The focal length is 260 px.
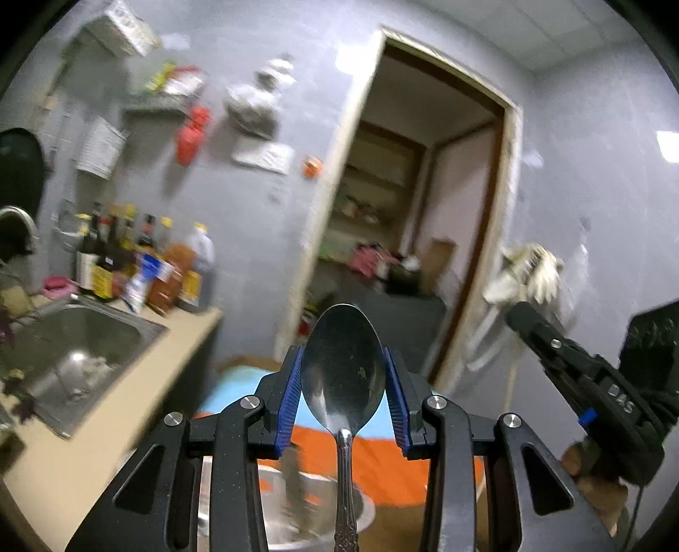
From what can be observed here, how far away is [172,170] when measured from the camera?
2.134 ft

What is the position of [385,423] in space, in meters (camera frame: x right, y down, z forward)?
(0.087, 0.260, 0.445)

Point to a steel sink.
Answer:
[85, 340]

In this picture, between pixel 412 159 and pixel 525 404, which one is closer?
pixel 525 404

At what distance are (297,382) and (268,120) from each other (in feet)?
2.492

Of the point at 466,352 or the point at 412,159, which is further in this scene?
the point at 412,159

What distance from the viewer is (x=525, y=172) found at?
2.848 feet

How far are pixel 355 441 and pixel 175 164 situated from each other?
2.944 feet

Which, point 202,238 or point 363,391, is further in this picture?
point 202,238

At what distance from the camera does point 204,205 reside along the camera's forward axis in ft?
2.295

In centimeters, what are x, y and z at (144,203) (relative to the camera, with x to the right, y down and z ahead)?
(-65.1, -27.5, 65.0)

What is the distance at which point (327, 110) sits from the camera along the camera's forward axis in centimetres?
70.7

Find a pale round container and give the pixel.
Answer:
[326,504]

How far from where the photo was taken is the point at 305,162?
0.735m

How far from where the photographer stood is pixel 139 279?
56.3cm

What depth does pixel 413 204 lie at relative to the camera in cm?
206.6

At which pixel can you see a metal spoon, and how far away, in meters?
(343,374), 0.108 meters

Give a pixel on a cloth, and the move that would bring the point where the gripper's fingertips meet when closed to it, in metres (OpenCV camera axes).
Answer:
(382, 463), offset (0.067, 0.245, 0.211)

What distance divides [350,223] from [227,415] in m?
2.139

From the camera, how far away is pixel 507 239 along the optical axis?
0.920 metres

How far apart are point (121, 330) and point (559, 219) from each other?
1.425m
